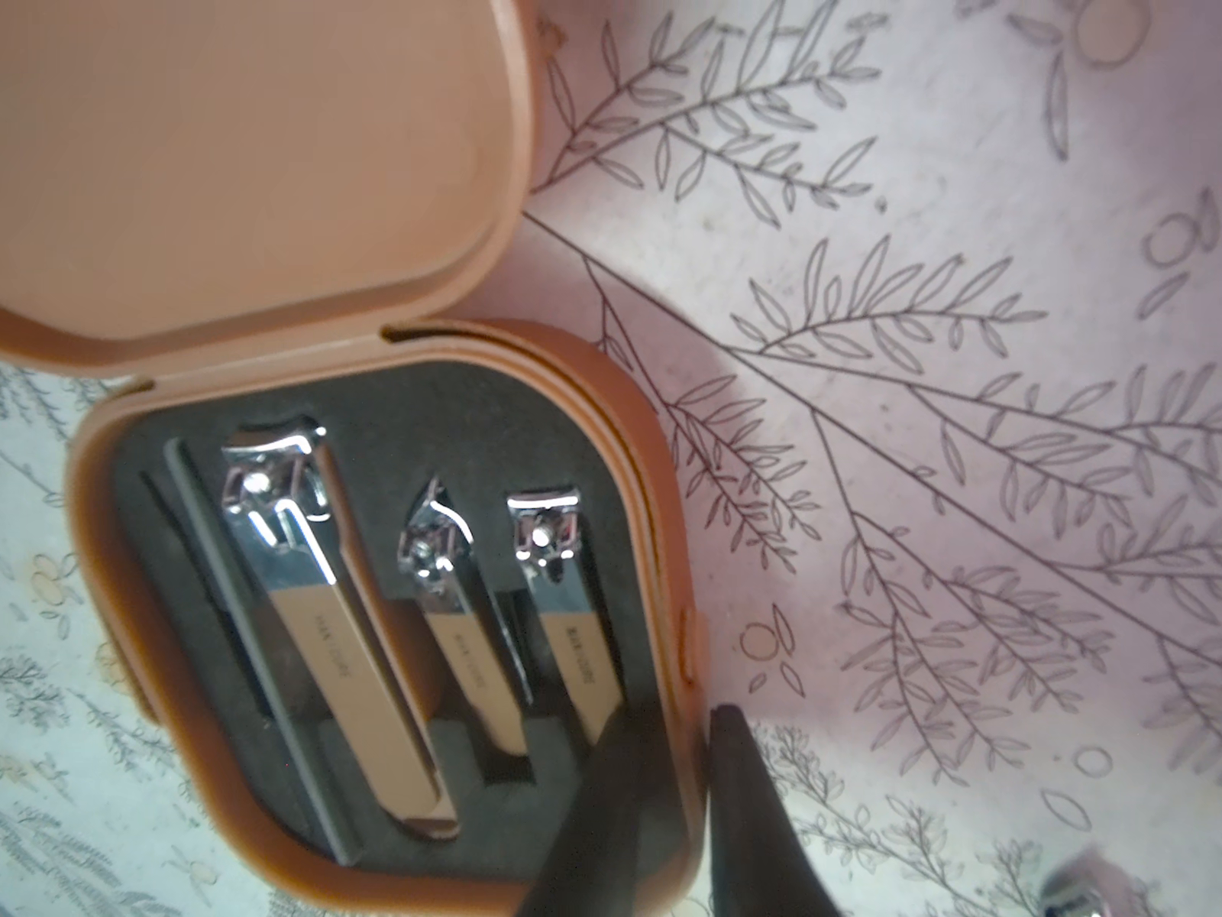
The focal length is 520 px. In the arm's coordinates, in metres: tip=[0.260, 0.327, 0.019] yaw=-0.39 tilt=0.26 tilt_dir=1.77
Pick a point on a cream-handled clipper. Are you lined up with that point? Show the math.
Cream-handled clipper: at (279, 475)
Where the gripper would land: (674, 746)
Offset right in the picture ~ -0.062 m
Offset up in the picture ~ 0.048 m
Picture right, in the arm's axes = (cos(yaw), sin(yaw)) = (cos(-0.39), sin(-0.39)) = (0.925, -0.380)
Picture up, in the arm's axes = (-sin(yaw), cos(yaw)) = (0.380, 0.925)
Move = offset right * picture right + offset up * picture up = -0.062 * (0.925, -0.380) + 0.048 * (0.380, 0.925) = (-0.039, 0.068) m
Goal = tip + move = (0.260, 0.327) + (-0.039, 0.068) = (0.221, 0.395) m
Distance to move = sqrt((-0.039)**2 + 0.068**2) = 0.078 m
Lined up (within 0.02 m)? 0.078 >= 0.02, so no
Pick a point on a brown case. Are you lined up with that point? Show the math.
Brown case: at (305, 144)
Where the gripper would land: (674, 746)
Offset right in the picture ~ -0.053 m
Offset up in the picture ~ 0.094 m
Picture right, in the arm's axes = (cos(yaw), sin(yaw)) = (cos(-0.39), sin(-0.39)) = (0.925, -0.380)
Picture up, in the arm's axes = (-sin(yaw), cos(yaw)) = (0.380, 0.925)
Move = offset right * picture right + offset up * picture up = -0.053 * (0.925, -0.380) + 0.094 * (0.380, 0.925) = (-0.013, 0.107) m
Goal = tip + move = (0.260, 0.327) + (-0.013, 0.107) = (0.247, 0.434) m
Distance to move = sqrt((-0.013)**2 + 0.107**2) = 0.108 m
Lined up (within 0.02 m)? 0.108 >= 0.02, so no
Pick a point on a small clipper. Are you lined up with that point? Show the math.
Small clipper: at (544, 513)
Where the gripper would land: (674, 746)
Offset right in the picture ~ -0.020 m
Offset up in the picture ~ 0.044 m
Picture right, in the arm's axes = (cos(yaw), sin(yaw)) = (cos(-0.39), sin(-0.39)) = (0.925, -0.380)
Picture up, in the arm's axes = (-sin(yaw), cos(yaw)) = (0.380, 0.925)
Move = offset right * picture right + offset up * picture up = -0.020 * (0.925, -0.380) + 0.044 * (0.380, 0.925) = (-0.002, 0.048) m
Goal = tip + move = (0.260, 0.327) + (-0.002, 0.048) = (0.258, 0.375) m
Distance to move = sqrt((-0.002)**2 + 0.048**2) = 0.048 m
Lined up (within 0.02 m)? 0.048 >= 0.02, so no
